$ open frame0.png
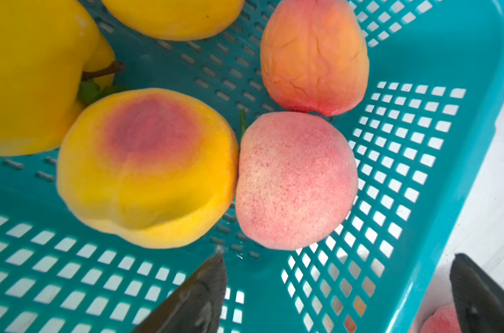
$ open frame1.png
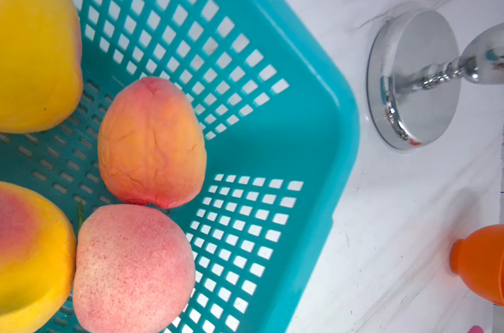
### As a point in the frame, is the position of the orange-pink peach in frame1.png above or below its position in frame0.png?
Below

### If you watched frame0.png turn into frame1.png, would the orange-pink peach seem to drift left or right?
Left

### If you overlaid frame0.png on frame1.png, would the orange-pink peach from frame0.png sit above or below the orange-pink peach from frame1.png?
Above

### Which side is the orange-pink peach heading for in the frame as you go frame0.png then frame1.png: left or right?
Left

